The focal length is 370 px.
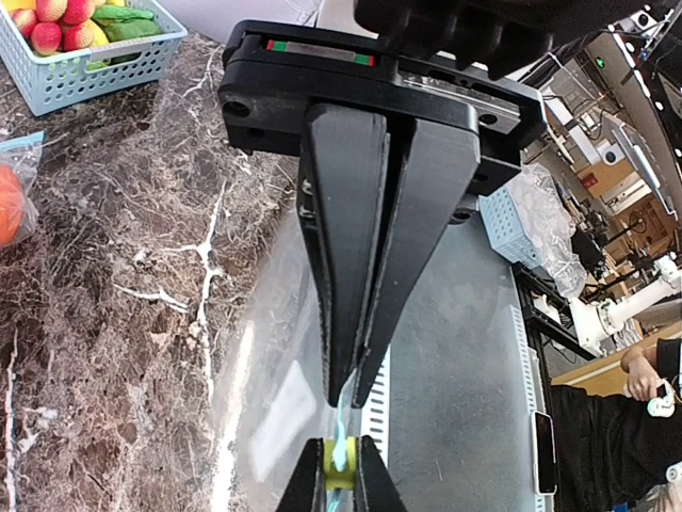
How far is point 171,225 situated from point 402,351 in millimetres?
302

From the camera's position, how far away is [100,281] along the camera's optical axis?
27.1cm

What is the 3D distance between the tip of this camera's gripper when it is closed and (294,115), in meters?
0.09

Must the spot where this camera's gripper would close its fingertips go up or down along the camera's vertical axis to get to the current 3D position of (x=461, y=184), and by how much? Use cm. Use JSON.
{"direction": "up", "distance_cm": 7.3}

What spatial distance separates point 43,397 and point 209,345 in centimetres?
15.3

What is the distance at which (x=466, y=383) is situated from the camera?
475 mm

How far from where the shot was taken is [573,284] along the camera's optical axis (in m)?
0.55

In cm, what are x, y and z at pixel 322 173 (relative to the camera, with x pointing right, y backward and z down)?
(-0.2, -8.5, -2.0)

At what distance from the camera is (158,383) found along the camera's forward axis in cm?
26.2

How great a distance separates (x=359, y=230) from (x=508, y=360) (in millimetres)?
601

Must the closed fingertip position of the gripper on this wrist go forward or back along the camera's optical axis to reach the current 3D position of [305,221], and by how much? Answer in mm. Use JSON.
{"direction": "forward", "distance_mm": 40}

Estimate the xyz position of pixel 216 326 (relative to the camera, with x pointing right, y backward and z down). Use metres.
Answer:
(-0.105, -0.319, 0.063)

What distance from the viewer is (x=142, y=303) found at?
0.29 meters

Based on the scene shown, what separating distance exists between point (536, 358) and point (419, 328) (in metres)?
0.36

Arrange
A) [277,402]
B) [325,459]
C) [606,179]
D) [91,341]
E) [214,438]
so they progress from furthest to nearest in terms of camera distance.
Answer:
[606,179], [277,402], [214,438], [91,341], [325,459]

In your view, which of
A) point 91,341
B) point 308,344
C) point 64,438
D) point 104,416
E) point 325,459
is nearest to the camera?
point 325,459

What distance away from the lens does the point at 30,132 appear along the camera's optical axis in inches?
11.00

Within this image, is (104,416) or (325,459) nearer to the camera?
(325,459)

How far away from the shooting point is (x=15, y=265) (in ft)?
0.74

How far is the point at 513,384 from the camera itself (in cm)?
54.5

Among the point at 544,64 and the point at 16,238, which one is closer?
the point at 16,238

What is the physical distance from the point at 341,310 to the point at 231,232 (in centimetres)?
31.3

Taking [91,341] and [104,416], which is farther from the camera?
[91,341]

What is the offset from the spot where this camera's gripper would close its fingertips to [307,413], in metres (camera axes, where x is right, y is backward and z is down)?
(-0.026, -0.232, 0.093)

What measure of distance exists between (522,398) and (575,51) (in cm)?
65.5

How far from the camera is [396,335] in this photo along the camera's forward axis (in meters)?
0.44

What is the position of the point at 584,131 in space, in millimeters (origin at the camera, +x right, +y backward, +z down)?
(528, -607, -263)
